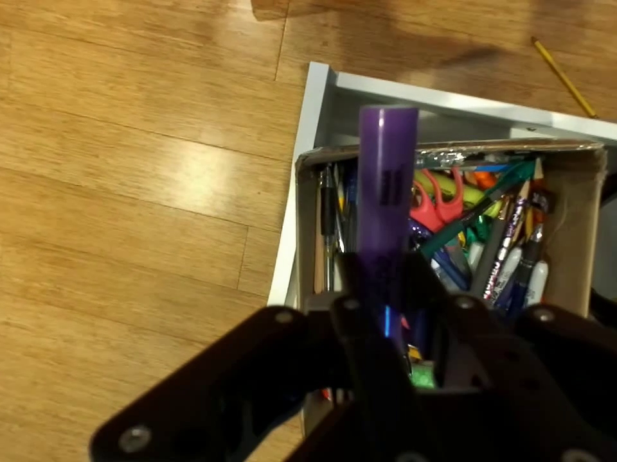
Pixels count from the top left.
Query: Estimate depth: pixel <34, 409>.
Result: 111.3 cm
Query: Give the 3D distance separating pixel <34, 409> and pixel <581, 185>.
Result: 124.1 cm
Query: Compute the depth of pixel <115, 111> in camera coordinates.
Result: 94.2 cm
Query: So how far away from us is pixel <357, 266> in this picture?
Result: 15.5 cm
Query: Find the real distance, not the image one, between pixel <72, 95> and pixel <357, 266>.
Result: 97.6 cm
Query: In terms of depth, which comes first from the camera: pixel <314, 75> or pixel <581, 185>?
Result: pixel <581, 185>
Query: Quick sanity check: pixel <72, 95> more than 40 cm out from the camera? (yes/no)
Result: yes
